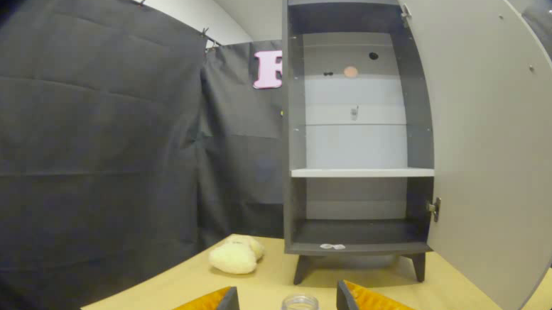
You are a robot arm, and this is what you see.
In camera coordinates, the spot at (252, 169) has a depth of 1.27 m.
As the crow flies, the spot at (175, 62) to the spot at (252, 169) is 0.92 m.
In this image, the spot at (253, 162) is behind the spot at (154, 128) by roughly 0.18 m.
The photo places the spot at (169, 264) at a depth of 0.98 m.
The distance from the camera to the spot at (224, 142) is 1.31 m.
